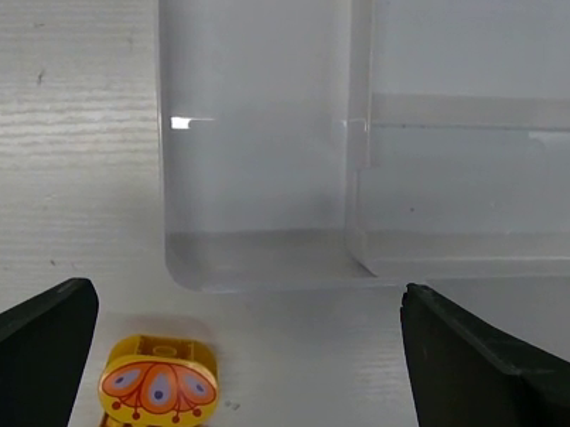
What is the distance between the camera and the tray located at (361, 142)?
~31.1cm
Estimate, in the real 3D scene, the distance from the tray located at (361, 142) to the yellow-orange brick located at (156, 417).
~18.5cm
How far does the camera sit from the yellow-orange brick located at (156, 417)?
~28.6cm
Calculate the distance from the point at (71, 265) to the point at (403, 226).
~18.7cm
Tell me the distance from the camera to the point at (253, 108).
~30.2cm
